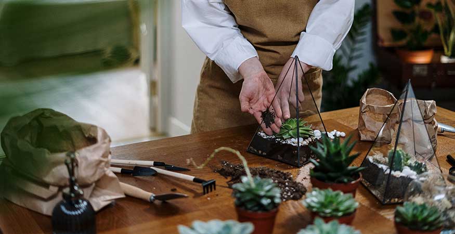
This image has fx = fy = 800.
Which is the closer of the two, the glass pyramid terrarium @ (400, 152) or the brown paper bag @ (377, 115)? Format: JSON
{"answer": "glass pyramid terrarium"}
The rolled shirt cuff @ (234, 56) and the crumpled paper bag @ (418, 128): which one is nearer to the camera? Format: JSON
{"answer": "crumpled paper bag"}
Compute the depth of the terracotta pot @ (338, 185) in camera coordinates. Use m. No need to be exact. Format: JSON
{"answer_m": 1.4}
